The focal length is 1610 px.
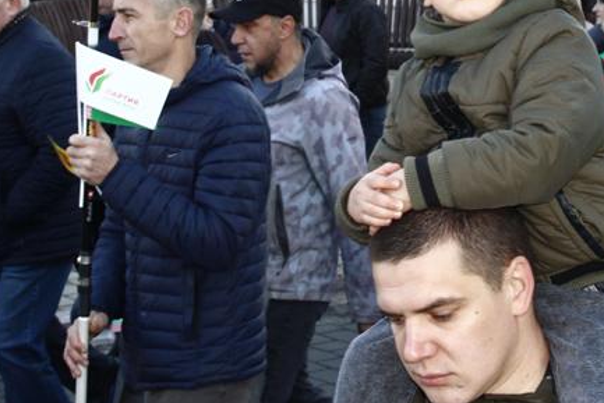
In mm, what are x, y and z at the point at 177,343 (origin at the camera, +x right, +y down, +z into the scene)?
(-390, 447, 5147)

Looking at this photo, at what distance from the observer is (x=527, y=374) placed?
9.40 feet

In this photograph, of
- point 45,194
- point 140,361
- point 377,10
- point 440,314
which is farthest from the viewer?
point 377,10

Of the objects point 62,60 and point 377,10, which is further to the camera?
point 377,10

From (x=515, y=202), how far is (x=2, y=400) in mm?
5759

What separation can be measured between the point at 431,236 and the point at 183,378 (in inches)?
94.5

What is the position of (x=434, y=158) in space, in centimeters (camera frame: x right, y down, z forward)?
(25, -8, 298)

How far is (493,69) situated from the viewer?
3.19 metres

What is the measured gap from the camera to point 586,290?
119 inches

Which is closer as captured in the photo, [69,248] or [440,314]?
[440,314]

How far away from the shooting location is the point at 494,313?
279 centimetres

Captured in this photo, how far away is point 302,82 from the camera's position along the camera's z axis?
6.65m

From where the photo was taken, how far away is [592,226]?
3.13m

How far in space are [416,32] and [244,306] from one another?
208 cm

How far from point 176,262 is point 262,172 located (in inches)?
15.9

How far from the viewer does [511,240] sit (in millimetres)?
2935

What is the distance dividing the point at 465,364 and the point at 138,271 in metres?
2.65

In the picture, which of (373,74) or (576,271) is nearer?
(576,271)

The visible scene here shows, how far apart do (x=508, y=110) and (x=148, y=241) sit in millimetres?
2262

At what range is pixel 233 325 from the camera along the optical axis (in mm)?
5232

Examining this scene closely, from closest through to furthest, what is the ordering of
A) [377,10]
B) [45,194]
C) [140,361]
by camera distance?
[140,361] → [45,194] → [377,10]

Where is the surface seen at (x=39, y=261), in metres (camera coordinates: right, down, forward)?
(-1.11, 0.25, 6.94)

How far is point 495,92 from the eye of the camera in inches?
125
